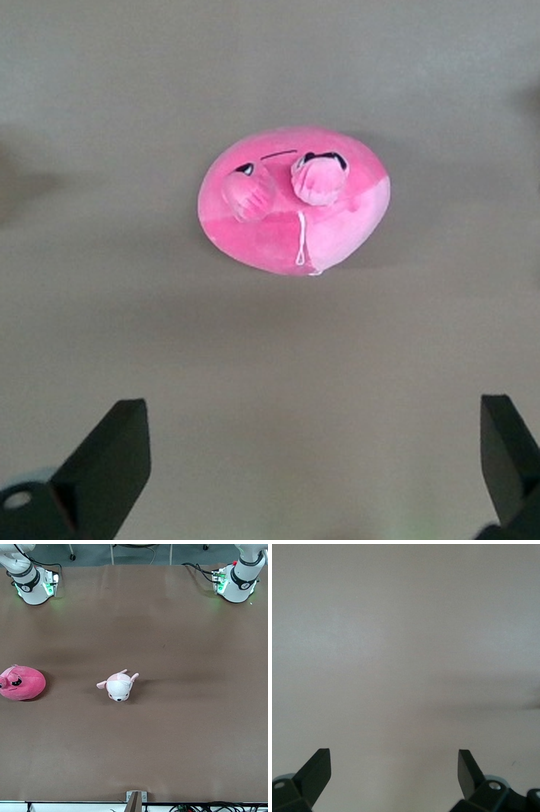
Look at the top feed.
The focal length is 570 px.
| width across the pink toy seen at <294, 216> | 19 centimeters |
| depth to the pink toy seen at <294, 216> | 50 centimeters |
